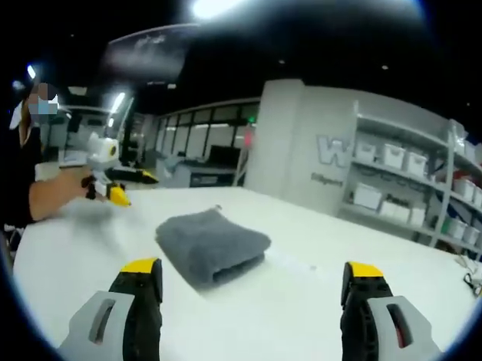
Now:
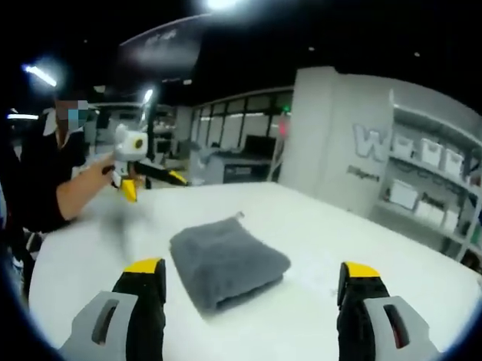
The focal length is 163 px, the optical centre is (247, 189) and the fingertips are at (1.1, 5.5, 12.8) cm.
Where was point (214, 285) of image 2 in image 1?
[209, 258]
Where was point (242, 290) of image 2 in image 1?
[235, 263]
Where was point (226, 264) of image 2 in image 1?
[215, 242]
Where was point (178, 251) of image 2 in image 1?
[166, 239]
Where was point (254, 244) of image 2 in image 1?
[236, 229]
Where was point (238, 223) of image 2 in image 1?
[218, 213]
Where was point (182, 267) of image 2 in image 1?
[172, 251]
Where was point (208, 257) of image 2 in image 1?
[197, 240]
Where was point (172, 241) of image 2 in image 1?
[158, 230]
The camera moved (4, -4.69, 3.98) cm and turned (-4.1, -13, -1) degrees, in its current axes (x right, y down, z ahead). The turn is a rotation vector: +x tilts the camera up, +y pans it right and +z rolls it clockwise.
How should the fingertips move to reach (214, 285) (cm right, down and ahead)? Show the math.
In image 1: (209, 258)
Lens distortion: too large to triangulate
Depth: about 19.5 cm
Right of the camera: about -4.6 cm
Down from the camera: about 13.4 cm
From the fingertips = (right, down, depth) - fingertips = (-4.6, 13.4, 19.5) - (1.1, 5.5, 12.8) = (-5.7, 7.9, 6.7) cm
Between the fingers? no
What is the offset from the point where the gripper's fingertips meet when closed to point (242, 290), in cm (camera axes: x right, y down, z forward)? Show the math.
In image 1: (235, 263)
Lens distortion: too large to triangulate
Depth: about 20.1 cm
Right of the camera: about -0.7 cm
Down from the camera: about 14.6 cm
From the fingertips = (right, down, depth) - fingertips = (-0.7, 14.6, 20.1) - (1.1, 5.5, 12.8) = (-1.8, 9.1, 7.3) cm
Between the fingers? no
